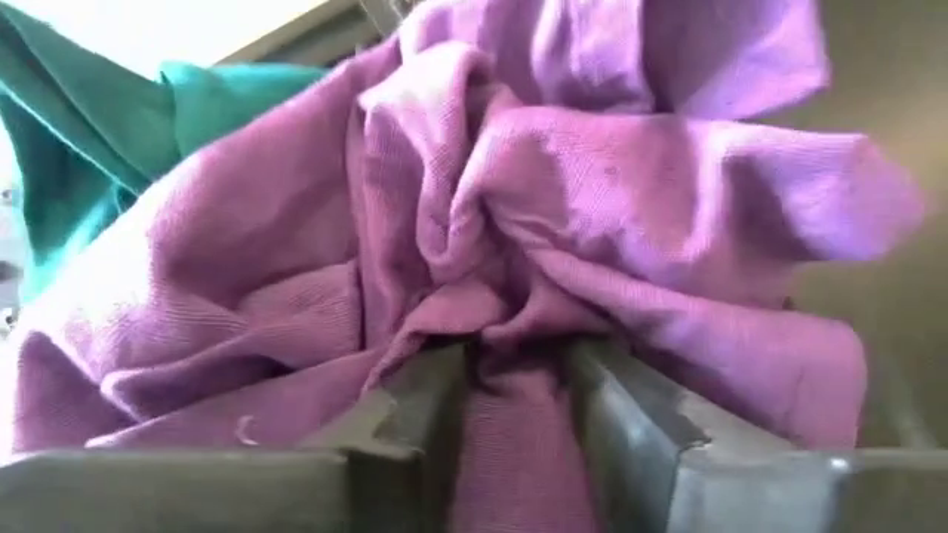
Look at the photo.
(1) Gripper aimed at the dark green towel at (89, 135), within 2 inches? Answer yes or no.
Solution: No.
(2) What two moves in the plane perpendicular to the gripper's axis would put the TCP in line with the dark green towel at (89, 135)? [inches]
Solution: 4.1 inches to the left, then 1.9 inches up.
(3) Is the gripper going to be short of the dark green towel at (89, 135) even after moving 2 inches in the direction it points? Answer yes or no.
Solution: No.
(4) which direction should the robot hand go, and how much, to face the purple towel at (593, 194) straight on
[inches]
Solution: 0.4 inches to the right, then 1.5 inches up.
